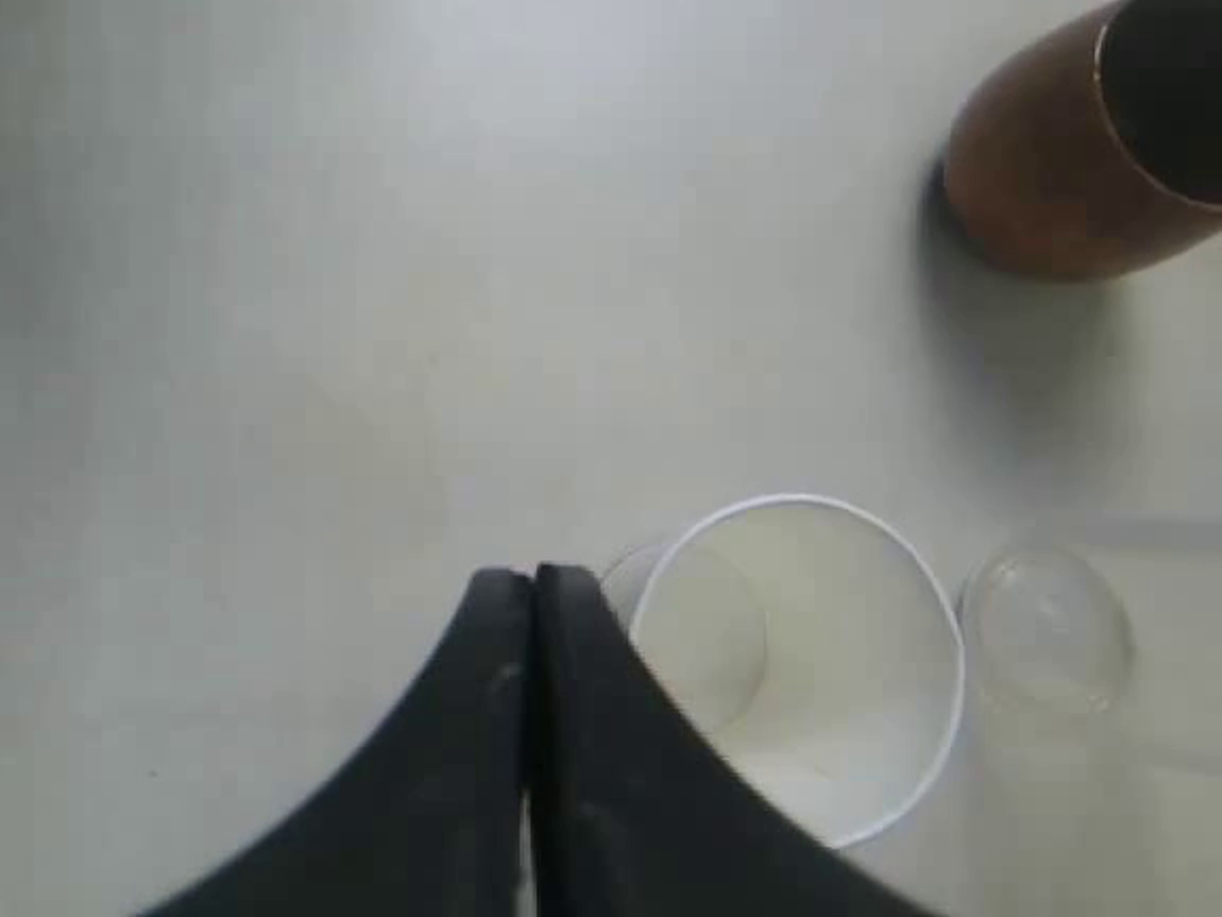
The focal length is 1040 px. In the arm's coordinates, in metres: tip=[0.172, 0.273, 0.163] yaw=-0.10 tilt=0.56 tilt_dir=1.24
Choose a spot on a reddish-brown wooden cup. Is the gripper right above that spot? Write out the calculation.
Reddish-brown wooden cup: pixel (1085, 134)
Spot straight below the gripper: (432, 590)
Error right in the image: about 0.163 m
Error up in the image: about 0.123 m
Image right, in the arm's axes = (cos(yaw), sin(yaw)) = (cos(-0.10), sin(-0.10)) = (0.995, -0.100)
Image up, in the arm's axes = (-sin(yaw), cos(yaw)) = (0.100, 0.995)
Move = error right * image right + error up * image up = 0.163 * (0.995, -0.100) + 0.123 * (0.100, 0.995) = (0.174, 0.106) m
Target = tip + move = (0.172, 0.273) + (0.174, 0.106) = (0.346, 0.379) m
Distance to move = sqrt(0.174^2 + 0.106^2) = 0.204 m
Lined up (within 0.02 m)? 0.204 >= 0.02, so no
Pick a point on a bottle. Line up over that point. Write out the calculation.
Bottle: pixel (1046, 631)
Spot straight below the gripper: (432, 590)
Error right in the image: about 0.190 m
Error up in the image: about -0.008 m
Image right, in the arm's axes = (cos(yaw), sin(yaw)) = (cos(-0.10), sin(-0.10)) = (0.995, -0.100)
Image up, in the arm's axes = (-sin(yaw), cos(yaw)) = (0.100, 0.995)
Move = error right * image right + error up * image up = 0.190 * (0.995, -0.100) + (-0.008) * (0.100, 0.995) = (0.188, -0.027) m
Target = tip + move = (0.172, 0.273) + (0.188, -0.027) = (0.360, 0.246) m
Distance to move = sqrt(0.188^2 + (-0.027)^2) = 0.190 m
Lined up before the move (within 0.02 m)? 0.190 >= 0.02, so no
